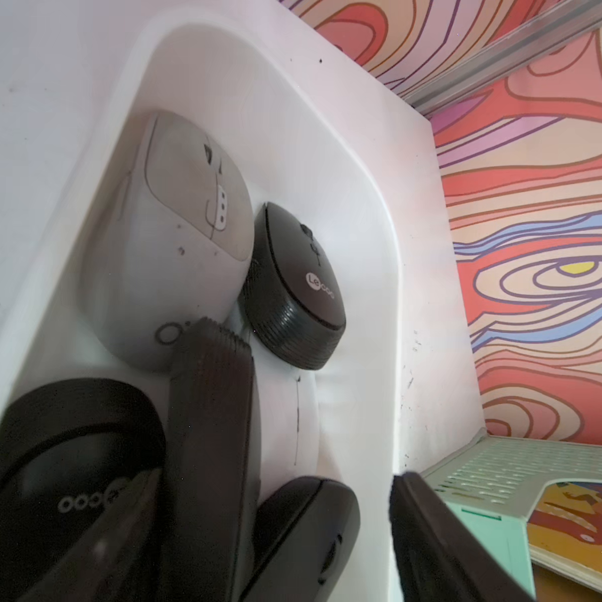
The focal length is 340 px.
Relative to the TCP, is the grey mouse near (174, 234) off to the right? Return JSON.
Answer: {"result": false}
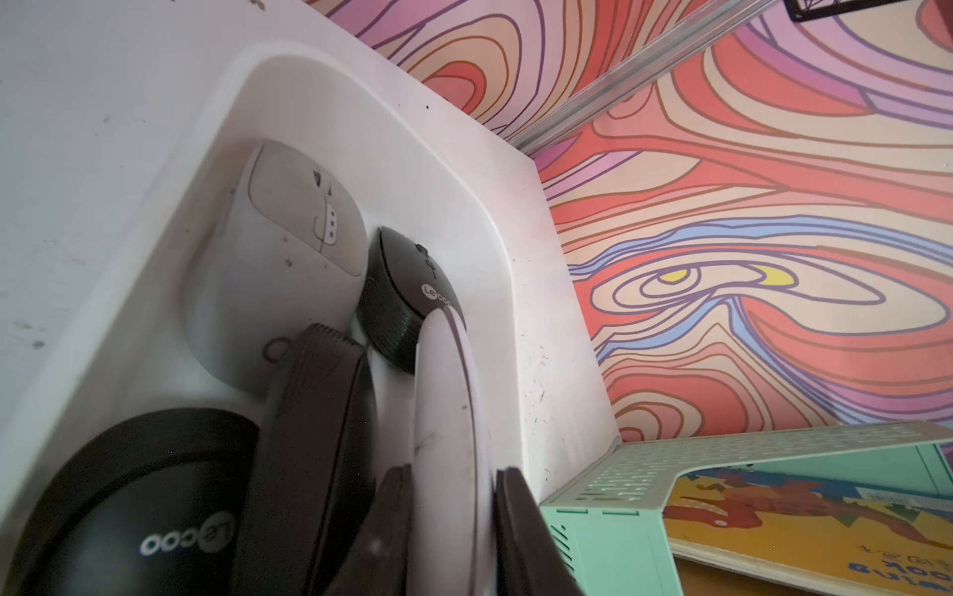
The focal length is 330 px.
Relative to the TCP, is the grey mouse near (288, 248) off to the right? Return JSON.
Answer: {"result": false}
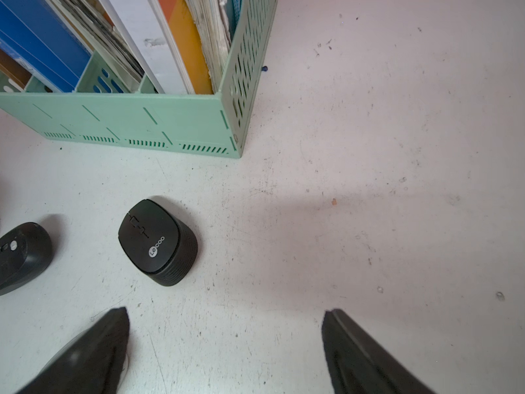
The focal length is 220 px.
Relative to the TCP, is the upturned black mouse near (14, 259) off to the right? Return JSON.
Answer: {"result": false}
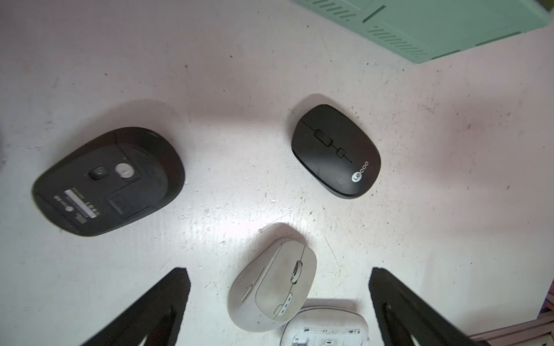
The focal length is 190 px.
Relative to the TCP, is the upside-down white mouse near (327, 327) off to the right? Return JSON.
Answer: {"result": true}
